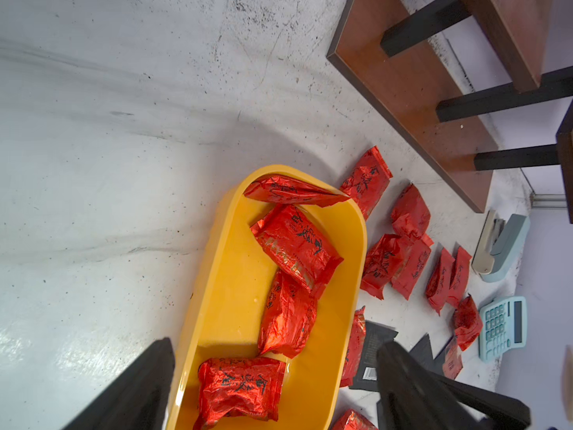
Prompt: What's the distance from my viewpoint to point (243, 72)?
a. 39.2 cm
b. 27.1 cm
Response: b

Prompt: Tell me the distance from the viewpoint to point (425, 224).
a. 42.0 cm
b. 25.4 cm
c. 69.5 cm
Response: a

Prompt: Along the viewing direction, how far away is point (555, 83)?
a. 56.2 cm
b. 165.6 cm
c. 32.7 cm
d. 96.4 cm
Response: c

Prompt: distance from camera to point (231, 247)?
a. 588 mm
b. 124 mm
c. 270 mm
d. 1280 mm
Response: c

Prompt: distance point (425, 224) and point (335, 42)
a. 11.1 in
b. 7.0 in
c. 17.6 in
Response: a

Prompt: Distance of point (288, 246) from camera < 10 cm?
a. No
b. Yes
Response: a

